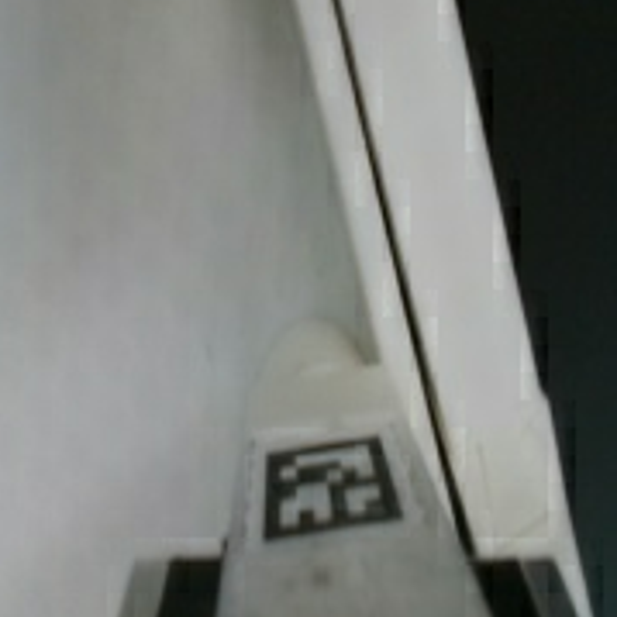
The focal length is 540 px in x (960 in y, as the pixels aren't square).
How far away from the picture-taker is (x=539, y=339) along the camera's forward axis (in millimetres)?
144

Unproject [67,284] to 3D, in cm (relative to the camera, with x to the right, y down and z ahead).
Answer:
(-6.4, -0.4, 14.4)

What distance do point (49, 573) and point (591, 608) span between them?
15.4 cm

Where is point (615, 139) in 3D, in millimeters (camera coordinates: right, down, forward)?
(77, -24, 137)

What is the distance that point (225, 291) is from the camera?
0.471 ft

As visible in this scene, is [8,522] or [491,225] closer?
[491,225]

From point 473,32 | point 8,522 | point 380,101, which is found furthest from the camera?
point 8,522

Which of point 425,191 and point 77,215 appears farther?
point 77,215

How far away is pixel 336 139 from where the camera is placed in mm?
112

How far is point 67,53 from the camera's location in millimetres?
136

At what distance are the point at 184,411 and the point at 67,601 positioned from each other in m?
0.049

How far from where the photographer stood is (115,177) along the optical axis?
14.0cm

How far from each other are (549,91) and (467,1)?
0.080 ft

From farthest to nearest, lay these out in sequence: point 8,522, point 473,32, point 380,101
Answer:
point 8,522 > point 473,32 > point 380,101

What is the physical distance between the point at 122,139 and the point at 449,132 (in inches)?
3.18

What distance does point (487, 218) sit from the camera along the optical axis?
4.50 inches

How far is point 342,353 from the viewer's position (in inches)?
5.45

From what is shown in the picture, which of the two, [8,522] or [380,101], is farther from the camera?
[8,522]

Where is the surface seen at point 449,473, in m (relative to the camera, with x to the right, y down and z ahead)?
(0.032, 0.021, 0.124)

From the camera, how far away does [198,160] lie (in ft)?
0.455

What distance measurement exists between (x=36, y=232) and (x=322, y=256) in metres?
0.075

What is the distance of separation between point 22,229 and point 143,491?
50 millimetres

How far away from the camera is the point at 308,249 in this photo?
14.1 centimetres
